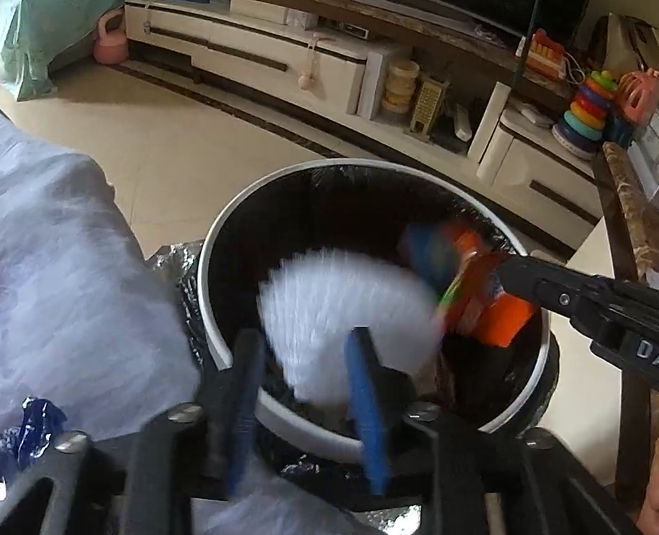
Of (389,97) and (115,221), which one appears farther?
(389,97)

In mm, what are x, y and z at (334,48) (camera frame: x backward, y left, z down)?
(-976, -20, -588)

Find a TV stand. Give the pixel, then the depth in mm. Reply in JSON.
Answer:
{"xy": [272, 49], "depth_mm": 1047}

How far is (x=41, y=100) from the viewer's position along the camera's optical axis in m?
1.21

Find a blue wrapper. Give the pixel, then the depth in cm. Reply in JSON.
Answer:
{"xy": [26, 432], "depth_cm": 12.5}

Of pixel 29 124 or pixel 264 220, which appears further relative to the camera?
pixel 29 124

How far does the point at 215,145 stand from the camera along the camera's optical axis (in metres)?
1.20

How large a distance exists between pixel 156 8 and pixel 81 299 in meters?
1.46

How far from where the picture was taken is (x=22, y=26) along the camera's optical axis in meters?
0.95

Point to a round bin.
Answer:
(230, 313)

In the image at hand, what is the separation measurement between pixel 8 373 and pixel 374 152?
1181 millimetres

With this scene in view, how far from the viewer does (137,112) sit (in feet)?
4.11

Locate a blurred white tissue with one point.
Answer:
(349, 313)

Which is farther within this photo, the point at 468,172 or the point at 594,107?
the point at 468,172

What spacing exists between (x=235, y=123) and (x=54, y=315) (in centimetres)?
124.3

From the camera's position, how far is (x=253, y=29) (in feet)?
3.41

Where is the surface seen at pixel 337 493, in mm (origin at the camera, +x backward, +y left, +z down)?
(-154, -5, 97)

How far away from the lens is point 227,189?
107.6cm

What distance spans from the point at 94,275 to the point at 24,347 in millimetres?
55

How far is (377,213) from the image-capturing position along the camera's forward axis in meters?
0.27

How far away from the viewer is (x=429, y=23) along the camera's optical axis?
0.93 metres

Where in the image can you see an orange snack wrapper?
[480,294]
